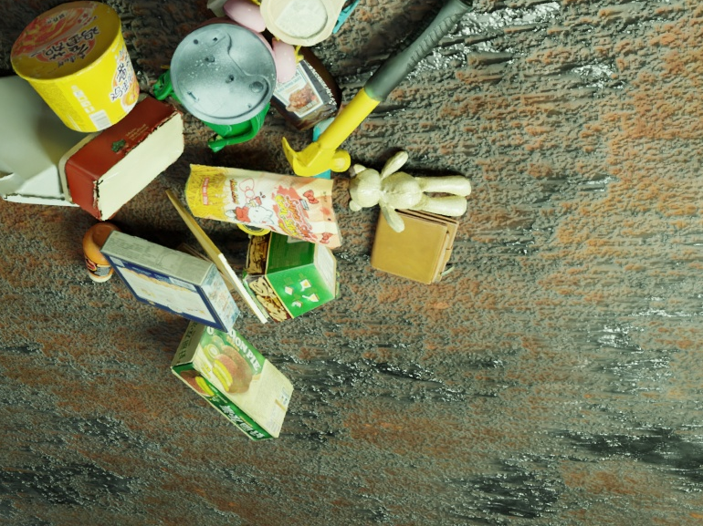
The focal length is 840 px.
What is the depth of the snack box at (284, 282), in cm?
122.1
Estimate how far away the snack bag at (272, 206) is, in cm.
113.0
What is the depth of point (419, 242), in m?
1.141
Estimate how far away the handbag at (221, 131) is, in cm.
104.0
